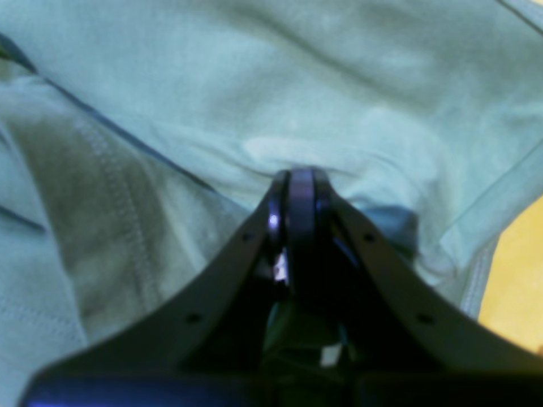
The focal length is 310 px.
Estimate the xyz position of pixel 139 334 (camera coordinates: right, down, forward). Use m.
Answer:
(-0.022, 0.023, 0.056)

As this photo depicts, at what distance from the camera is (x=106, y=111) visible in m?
0.137

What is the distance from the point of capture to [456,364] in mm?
45

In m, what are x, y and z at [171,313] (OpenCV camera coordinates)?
(-0.019, 0.021, 0.061)

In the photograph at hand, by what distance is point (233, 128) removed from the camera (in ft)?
0.424

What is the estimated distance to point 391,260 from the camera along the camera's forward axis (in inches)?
2.82

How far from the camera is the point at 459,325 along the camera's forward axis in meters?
0.052

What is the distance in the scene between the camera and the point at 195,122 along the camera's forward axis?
131 mm

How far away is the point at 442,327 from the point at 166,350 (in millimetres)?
47

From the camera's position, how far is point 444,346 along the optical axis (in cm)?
4.8

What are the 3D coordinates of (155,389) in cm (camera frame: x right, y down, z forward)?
(-1.3, 2.2, 3.8)

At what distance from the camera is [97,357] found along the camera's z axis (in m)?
0.051

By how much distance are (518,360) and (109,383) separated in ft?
0.192

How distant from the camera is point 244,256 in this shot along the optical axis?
7.8cm
